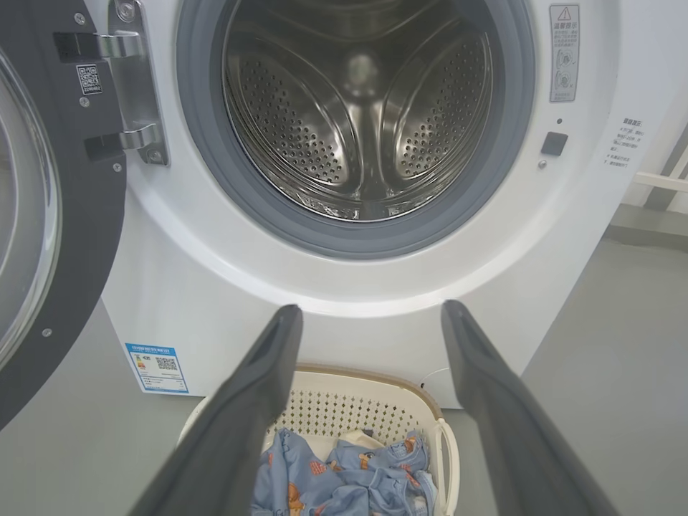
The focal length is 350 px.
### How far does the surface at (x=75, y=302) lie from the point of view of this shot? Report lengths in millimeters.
Around 322 mm.

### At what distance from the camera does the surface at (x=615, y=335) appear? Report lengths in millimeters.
About 772 mm from the camera.

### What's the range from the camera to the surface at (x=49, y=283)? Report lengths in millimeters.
288 mm, roughly.

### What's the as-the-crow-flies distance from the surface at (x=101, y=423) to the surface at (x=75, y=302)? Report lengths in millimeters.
My estimate is 329 mm.

